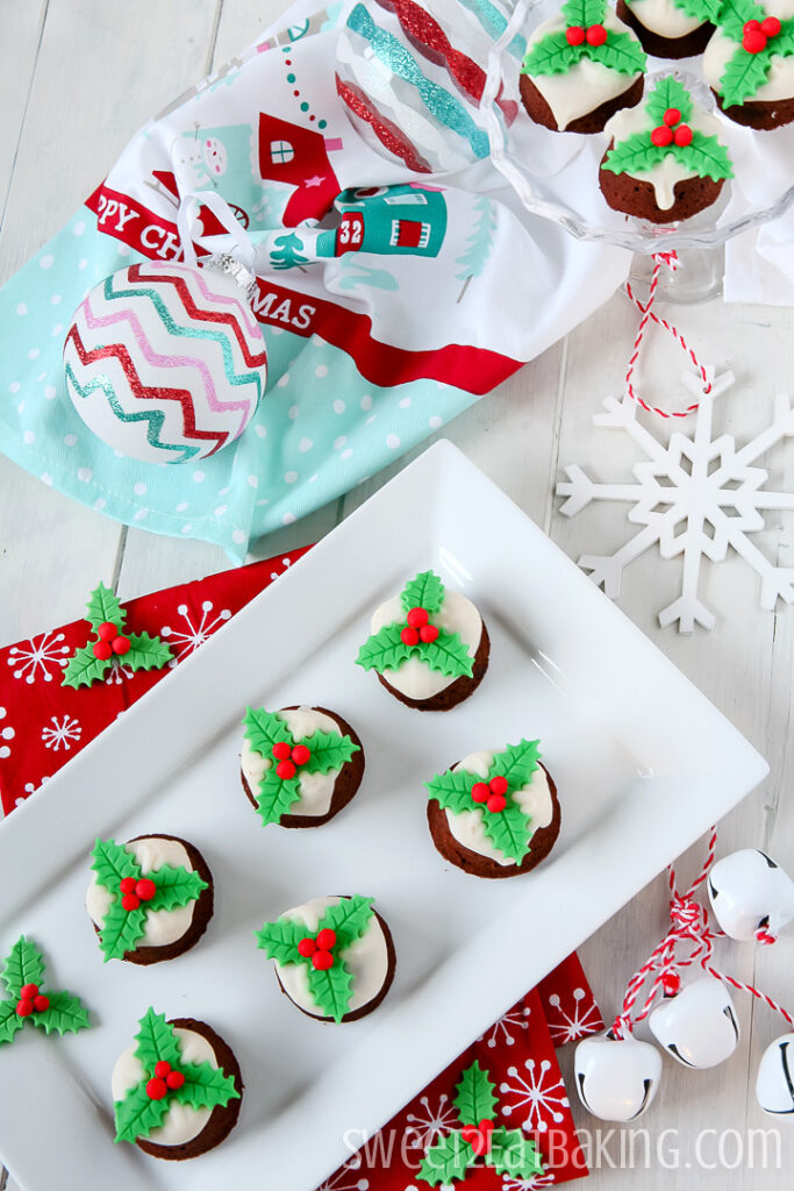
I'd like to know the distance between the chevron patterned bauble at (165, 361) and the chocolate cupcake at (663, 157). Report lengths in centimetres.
18.9 centimetres
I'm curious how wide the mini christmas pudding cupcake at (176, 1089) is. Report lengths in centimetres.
4.6 centimetres
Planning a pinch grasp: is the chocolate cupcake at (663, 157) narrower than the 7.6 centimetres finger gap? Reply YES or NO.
YES
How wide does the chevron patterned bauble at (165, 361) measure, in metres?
0.075 metres
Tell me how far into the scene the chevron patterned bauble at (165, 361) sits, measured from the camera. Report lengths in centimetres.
61.0 centimetres
